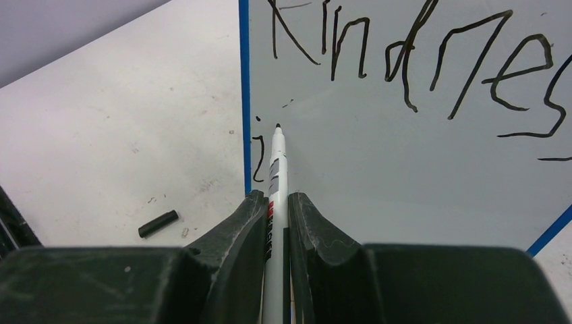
<question>Work out how far pixel (x=416, y=111) is from the camera's viewpoint. Use a full sentence.</question>
<answer>The estimated depth of pixel (x=416, y=111) from the camera is 165 millimetres.</answer>
<question>For pixel (x=193, y=216) and pixel (x=183, y=67), which is farther from the camera? Use a full sentence.</question>
<answer>From the camera's viewpoint, the farther of pixel (x=193, y=216) and pixel (x=183, y=67) is pixel (x=183, y=67).</answer>
<question>Along the viewing direction, how far away is pixel (x=484, y=88)? Use a full sentence.</question>
<answer>The z-distance from the camera to pixel (x=484, y=88) is 147 millimetres.</answer>
<question>Can you tell if pixel (x=417, y=291) is more than 60 millimetres away from the camera?</question>
<answer>no</answer>
<question>how about pixel (x=532, y=160), is it farther than 300 millimetres from the camera</question>
<answer>no</answer>
<question>Along the viewing direction, how far away is pixel (x=488, y=94)? Use a full sentence.</question>
<answer>Pixel (x=488, y=94) sits 148 millimetres from the camera.</answer>
<question>How far does pixel (x=193, y=216) sit from pixel (x=183, y=67)? Use a full sentence.</question>
<answer>A straight line from pixel (x=183, y=67) to pixel (x=193, y=216) would be 271 millimetres long.</answer>
